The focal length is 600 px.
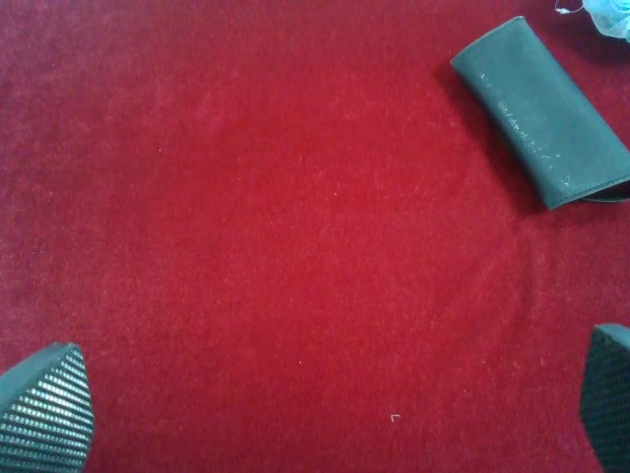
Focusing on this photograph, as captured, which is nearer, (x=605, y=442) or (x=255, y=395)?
(x=605, y=442)

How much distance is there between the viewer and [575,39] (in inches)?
21.21

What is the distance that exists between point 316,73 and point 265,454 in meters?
0.317

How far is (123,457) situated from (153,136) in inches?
9.66

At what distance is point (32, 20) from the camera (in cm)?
55.5

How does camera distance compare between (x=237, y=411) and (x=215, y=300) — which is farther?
(x=215, y=300)

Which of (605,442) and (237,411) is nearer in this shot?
(605,442)

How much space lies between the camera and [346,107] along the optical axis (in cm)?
49.5

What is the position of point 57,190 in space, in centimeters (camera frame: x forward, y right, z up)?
(44.8, -19.3, 3.5)

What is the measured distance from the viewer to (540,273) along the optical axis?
1.343 ft

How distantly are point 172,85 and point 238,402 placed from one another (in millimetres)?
282

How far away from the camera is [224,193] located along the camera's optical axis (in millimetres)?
447

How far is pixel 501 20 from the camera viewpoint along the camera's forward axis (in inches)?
21.81

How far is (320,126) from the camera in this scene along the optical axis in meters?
0.484

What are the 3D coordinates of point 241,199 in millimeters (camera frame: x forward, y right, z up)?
(444, -57, 28)

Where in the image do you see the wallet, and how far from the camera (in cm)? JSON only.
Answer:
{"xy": [541, 111], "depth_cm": 44.5}

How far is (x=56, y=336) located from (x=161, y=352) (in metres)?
0.069

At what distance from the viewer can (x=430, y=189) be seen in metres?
0.448
